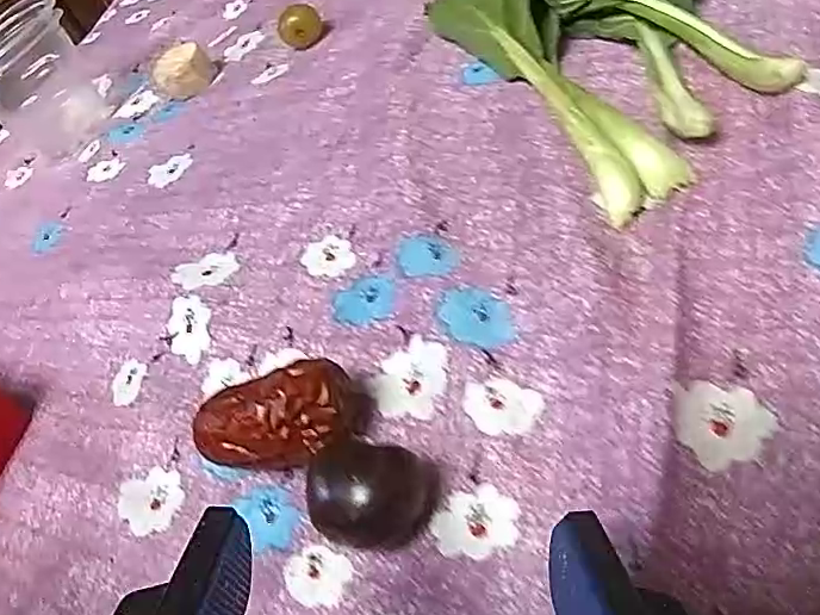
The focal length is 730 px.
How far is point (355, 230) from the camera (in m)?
0.242
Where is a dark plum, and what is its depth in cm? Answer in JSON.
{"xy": [372, 494], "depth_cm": 15.6}
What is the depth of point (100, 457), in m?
0.224
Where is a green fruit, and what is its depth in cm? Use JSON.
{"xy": [300, 26], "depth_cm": 34.3}
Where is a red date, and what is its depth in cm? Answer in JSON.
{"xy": [277, 414], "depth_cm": 17.4}
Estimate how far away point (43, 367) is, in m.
0.270
